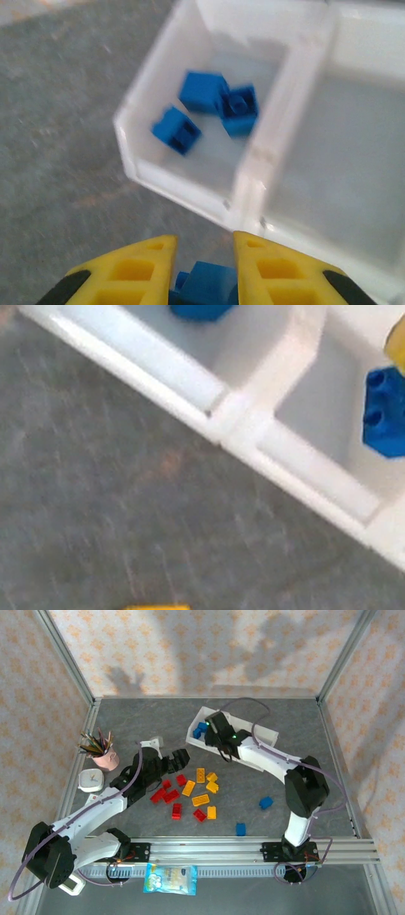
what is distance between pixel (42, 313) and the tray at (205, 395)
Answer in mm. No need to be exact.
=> They're about 88 millimetres apart.
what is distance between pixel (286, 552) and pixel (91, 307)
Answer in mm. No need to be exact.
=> They're about 179 millimetres apart.
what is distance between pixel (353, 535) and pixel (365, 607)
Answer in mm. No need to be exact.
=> They're about 55 millimetres apart.
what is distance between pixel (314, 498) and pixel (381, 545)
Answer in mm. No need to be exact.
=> They're about 57 millimetres apart.
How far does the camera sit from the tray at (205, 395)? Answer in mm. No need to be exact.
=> It's roughly 301 millimetres from the lens.
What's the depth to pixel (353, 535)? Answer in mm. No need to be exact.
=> Maybe 351 millimetres.
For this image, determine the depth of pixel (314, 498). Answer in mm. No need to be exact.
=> That's 334 millimetres.
